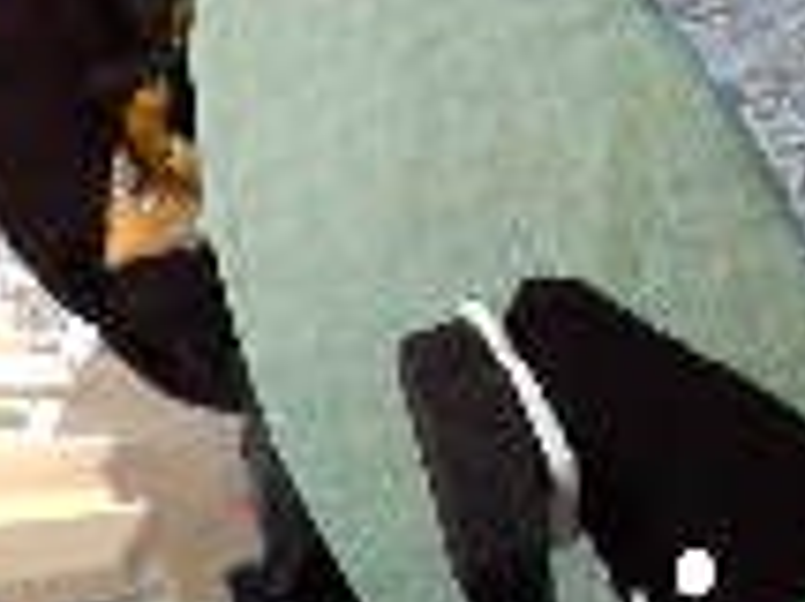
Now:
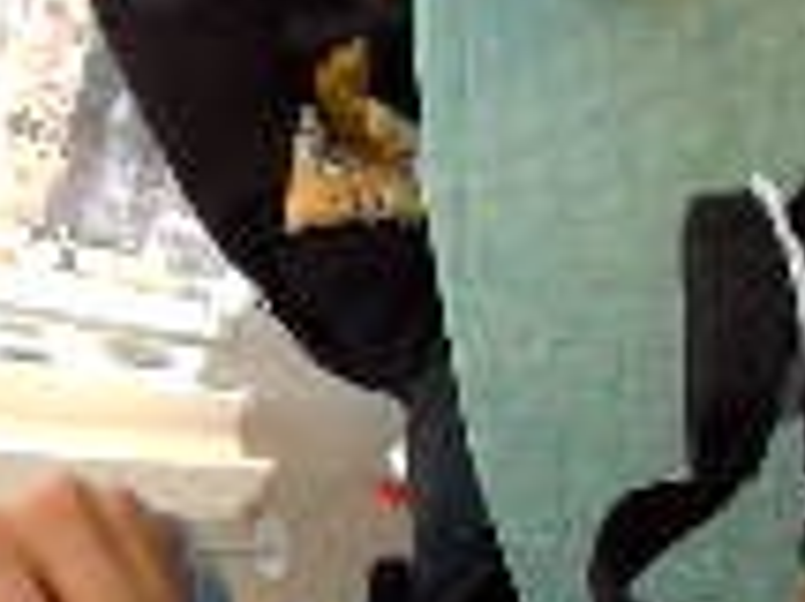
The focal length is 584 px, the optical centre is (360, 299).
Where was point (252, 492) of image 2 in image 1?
[129, 537]
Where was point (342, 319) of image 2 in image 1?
[183, 347]
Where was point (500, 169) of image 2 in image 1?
[263, 192]
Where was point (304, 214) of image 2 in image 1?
[127, 249]
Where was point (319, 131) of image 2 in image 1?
[131, 169]
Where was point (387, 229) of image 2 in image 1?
[203, 255]
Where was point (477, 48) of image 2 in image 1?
[242, 87]
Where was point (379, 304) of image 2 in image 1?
[211, 327]
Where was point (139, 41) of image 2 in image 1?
out of view
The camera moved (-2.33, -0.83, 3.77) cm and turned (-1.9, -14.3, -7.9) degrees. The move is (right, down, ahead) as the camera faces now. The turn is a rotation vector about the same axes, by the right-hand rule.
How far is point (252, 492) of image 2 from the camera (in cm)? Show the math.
In image 1: (129, 537)
Lens distortion: too large to triangulate
Depth by eye: about 150.6 cm
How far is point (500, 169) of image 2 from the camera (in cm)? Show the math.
In image 1: (263, 192)
Lens distortion: small
With the camera's turn undone = (263, 192) rotated by (1.9, 14.3, 7.9) degrees = (426, 170)
Parallax in x = 426 - 500 = -74 px
Pixels from centre = 426 - 360 = 66 px
Depth = (focal length * move right - pixels from centre * move ahead) / parallax = (584 * (-2.33) - 66 * 3.77) / (-74) = (-1360.72 - 248.82) / (-74) = -1609.54 / (-74) = 21.8 cm
